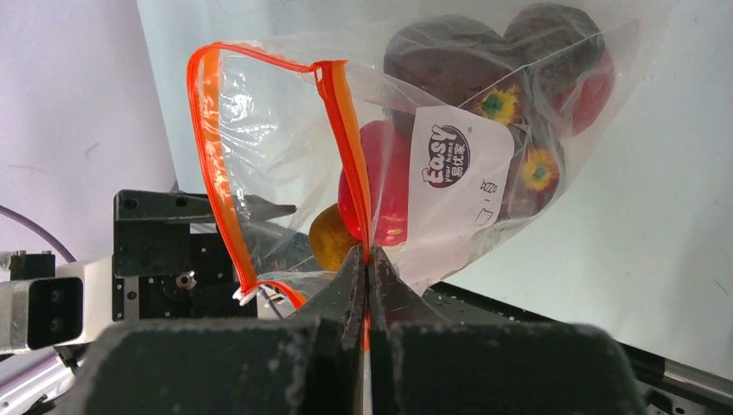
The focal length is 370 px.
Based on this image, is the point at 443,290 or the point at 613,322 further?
the point at 443,290

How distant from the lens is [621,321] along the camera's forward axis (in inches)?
12.93

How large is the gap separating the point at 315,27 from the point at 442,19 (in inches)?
6.48

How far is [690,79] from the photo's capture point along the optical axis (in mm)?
250

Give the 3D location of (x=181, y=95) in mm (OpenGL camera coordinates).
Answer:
(-327, 199, -645)

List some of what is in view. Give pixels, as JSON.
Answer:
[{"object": "zipper", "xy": [341, 129]}]

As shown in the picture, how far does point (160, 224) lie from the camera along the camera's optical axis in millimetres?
269

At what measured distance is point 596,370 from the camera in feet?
0.104

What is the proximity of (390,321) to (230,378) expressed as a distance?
0.046 metres

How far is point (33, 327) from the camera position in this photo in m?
0.219

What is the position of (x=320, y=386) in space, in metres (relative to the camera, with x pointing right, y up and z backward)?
(-0.005, -0.017, -0.035)

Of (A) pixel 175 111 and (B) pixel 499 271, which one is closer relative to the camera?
(B) pixel 499 271

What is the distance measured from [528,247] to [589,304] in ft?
0.240

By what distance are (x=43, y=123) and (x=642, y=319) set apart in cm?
86.0

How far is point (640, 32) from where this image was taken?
257 millimetres

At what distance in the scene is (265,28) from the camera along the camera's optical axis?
0.473 meters

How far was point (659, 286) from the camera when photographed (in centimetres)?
30.1

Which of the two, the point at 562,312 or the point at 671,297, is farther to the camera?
the point at 562,312
